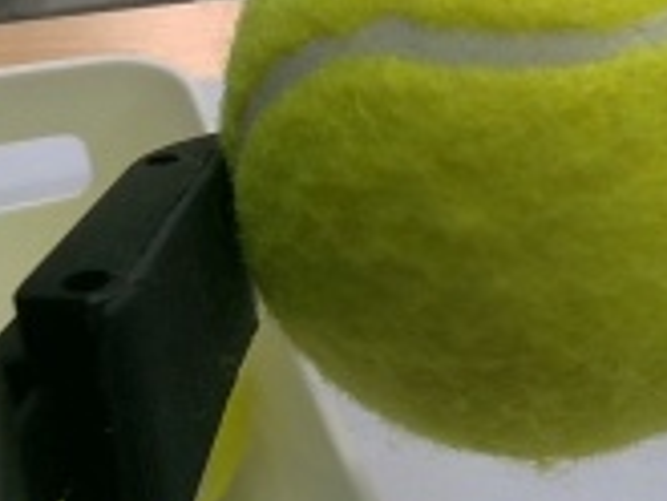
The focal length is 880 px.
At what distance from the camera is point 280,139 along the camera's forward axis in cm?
6.9

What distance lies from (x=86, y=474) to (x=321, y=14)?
4.3 cm

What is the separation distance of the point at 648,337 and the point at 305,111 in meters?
0.03

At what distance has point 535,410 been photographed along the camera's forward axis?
0.07 metres

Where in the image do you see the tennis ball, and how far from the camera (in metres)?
(539, 123), 0.058 metres

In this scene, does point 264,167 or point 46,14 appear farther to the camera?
point 46,14

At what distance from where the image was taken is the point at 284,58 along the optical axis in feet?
0.22

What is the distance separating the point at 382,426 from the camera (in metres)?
0.28

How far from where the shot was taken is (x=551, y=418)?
0.07m

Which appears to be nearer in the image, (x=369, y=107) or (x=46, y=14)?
(x=369, y=107)

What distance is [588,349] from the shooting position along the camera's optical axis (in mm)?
62

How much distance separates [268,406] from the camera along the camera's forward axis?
8.59 inches

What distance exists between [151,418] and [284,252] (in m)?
0.02

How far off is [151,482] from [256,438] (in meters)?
0.17

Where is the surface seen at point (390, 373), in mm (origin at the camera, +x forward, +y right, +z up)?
(71, 5, -10)

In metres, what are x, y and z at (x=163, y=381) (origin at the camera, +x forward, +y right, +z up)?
(0.078, -0.014, -0.011)

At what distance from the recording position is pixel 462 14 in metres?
0.06

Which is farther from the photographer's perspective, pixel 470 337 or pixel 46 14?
pixel 46 14
